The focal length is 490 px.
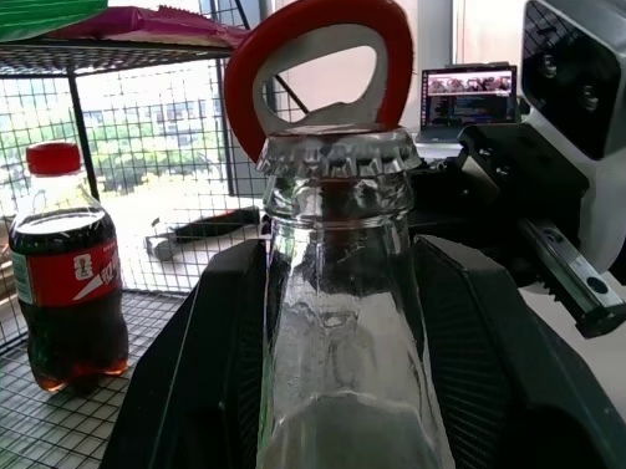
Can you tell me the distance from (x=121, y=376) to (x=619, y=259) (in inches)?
11.67

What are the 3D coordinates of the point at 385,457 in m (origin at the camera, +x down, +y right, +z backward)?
(0.043, 0.014, -0.096)

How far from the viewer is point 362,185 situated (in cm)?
8.9

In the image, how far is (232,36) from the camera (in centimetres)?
29.8

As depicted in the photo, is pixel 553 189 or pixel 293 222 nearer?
pixel 293 222

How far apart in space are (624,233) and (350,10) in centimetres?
13.0

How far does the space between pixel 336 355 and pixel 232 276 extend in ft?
0.085

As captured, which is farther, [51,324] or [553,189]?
[51,324]

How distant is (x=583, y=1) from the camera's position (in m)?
0.138

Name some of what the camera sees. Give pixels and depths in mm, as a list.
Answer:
- crimped metal cap (339, 152): 88 mm

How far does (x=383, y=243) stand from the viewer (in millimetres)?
93

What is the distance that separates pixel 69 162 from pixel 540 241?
25.6 cm

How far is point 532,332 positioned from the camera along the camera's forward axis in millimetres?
69

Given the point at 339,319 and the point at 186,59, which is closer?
the point at 339,319

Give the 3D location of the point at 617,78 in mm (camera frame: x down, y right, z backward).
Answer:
(-41, 80, -129)

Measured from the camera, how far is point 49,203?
28.6 cm

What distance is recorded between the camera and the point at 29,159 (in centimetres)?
27.6

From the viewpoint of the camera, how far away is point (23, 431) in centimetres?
28.2
